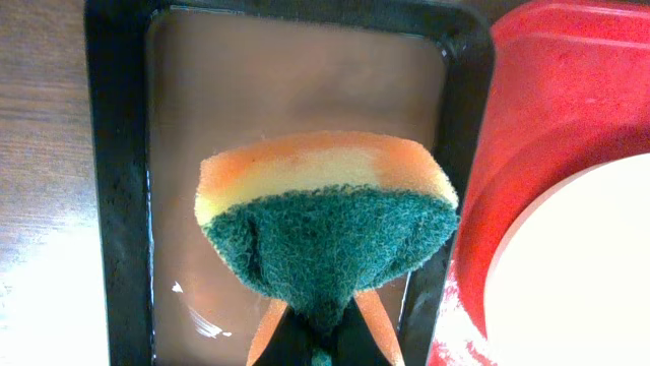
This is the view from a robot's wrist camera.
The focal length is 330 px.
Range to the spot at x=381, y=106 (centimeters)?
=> 19.5
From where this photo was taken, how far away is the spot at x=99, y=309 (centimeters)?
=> 22.7
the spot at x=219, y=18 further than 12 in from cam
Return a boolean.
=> false
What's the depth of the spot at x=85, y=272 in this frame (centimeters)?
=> 22.0
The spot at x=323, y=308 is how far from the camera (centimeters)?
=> 7.5
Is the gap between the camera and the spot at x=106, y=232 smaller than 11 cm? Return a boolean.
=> false
